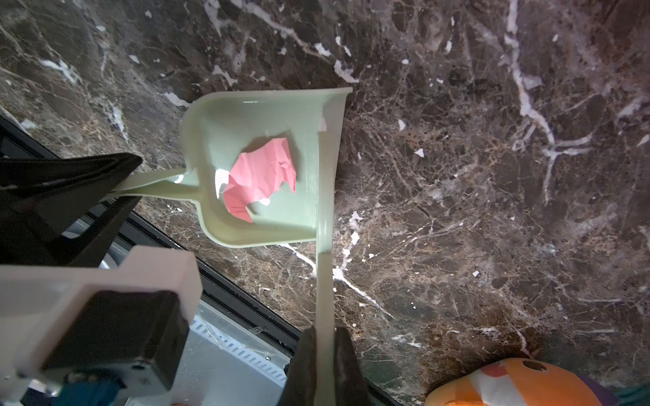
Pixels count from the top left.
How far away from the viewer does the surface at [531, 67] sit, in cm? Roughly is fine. 16
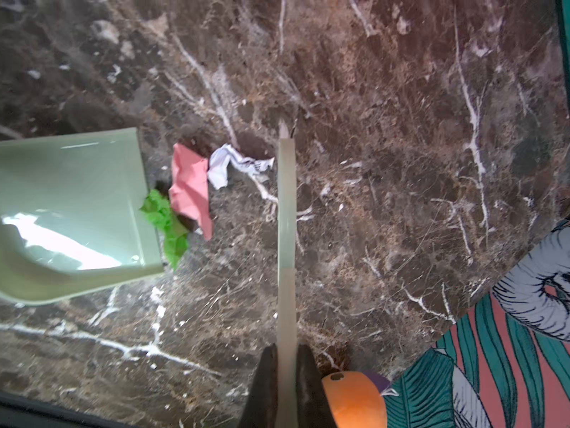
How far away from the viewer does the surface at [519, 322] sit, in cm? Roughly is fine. 44
